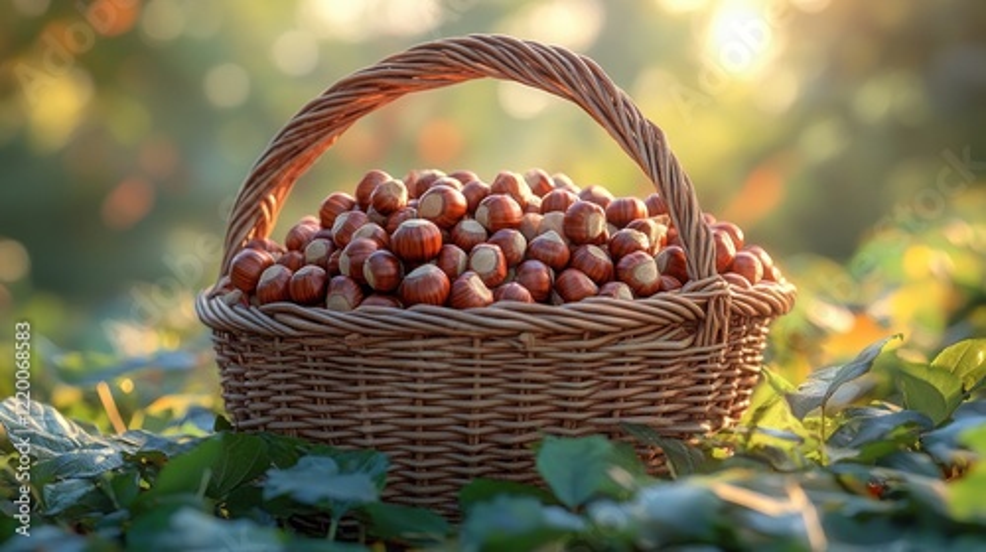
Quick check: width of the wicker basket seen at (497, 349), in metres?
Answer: Probably around 0.272 metres.
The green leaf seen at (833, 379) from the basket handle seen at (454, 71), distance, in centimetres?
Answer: About 24.3 centimetres apart.
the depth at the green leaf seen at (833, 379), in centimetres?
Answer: 94.8 centimetres from the camera.
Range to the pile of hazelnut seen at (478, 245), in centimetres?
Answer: The depth is 94.0 centimetres.
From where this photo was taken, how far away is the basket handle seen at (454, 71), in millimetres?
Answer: 985 millimetres from the camera.
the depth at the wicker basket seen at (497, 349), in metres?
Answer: About 0.899 metres from the camera.
